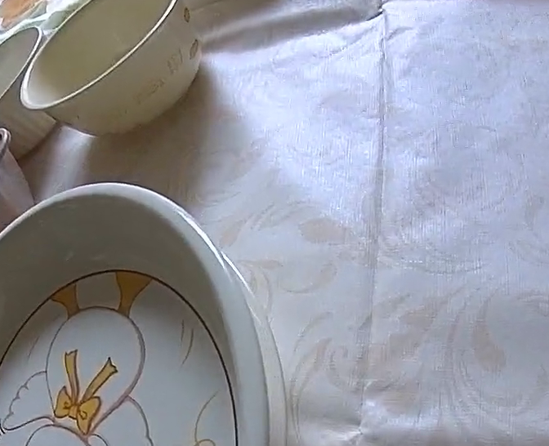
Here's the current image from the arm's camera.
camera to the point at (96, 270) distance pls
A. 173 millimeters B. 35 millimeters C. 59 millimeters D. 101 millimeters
A. 173 millimeters
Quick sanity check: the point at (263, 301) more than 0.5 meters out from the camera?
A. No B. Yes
A. No
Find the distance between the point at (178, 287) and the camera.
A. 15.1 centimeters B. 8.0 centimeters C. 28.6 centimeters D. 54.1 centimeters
A. 15.1 centimeters
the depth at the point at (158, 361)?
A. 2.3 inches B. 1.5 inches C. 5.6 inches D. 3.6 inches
C. 5.6 inches
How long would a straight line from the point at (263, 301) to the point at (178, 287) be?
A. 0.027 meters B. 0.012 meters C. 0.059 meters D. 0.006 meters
C. 0.059 meters
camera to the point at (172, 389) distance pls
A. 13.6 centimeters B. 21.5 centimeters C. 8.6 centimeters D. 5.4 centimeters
A. 13.6 centimeters
